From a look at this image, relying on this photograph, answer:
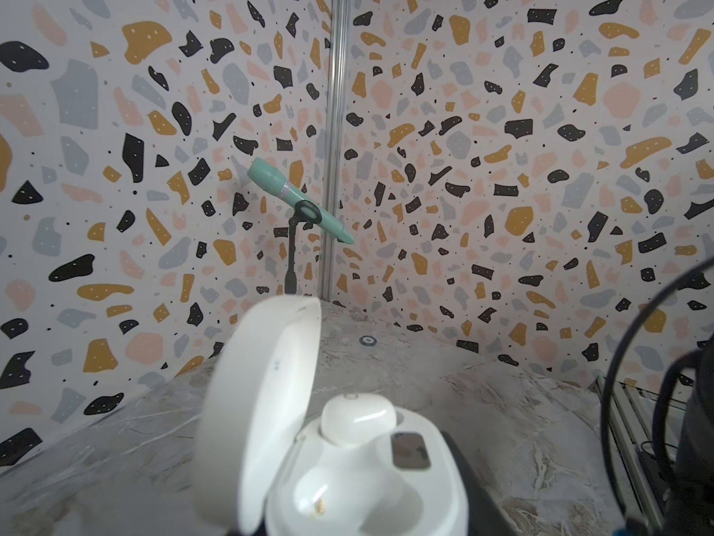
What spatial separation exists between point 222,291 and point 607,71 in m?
0.847

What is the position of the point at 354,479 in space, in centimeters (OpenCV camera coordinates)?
(-0.1, 4.4, 6.5)

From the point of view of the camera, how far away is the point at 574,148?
23.97 inches

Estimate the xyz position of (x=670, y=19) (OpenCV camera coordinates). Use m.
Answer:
(0.538, -0.397, 0.515)

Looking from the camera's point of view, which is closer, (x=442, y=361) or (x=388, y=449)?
(x=388, y=449)

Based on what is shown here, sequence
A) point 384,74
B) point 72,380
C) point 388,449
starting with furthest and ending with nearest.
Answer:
1. point 384,74
2. point 72,380
3. point 388,449

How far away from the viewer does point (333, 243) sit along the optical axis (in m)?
0.912

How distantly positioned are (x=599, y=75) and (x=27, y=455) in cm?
107.4

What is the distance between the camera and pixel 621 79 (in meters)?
0.557

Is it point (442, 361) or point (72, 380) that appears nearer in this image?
point (72, 380)

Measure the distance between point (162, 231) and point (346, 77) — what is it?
0.567m

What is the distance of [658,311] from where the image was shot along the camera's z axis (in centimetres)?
58.6

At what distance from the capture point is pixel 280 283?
0.776 metres

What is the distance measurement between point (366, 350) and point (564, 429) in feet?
1.286

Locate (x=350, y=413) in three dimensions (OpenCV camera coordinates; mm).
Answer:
(-2, 38, 81)

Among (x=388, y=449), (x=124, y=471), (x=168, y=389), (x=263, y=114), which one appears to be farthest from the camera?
(x=263, y=114)

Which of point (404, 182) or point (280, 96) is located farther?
point (404, 182)

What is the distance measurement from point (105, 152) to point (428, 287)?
27.03 inches

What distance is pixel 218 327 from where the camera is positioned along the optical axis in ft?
2.066

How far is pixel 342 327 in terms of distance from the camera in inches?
29.63

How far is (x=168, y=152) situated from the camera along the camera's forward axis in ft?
1.571

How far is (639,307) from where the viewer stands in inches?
23.69

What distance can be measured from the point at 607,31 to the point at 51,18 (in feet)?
2.731
